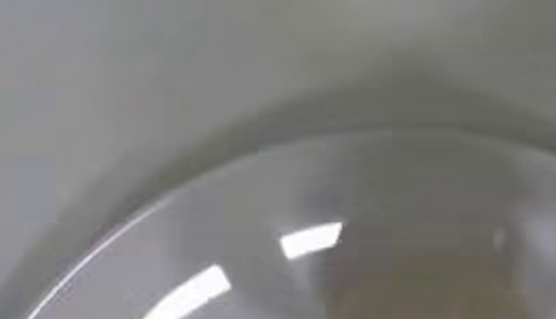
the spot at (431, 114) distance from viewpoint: 10.1 in.
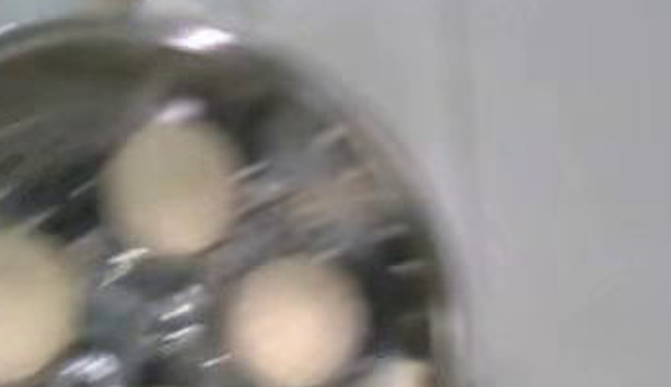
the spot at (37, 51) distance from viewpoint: 12.0 in.
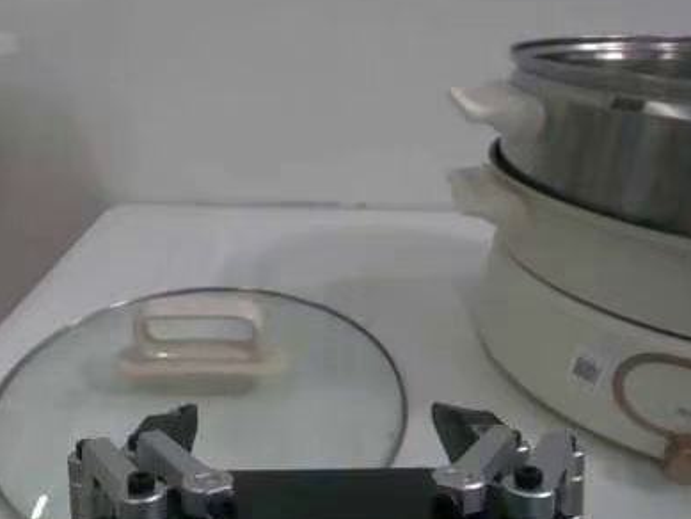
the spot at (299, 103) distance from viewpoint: 27.2 in.
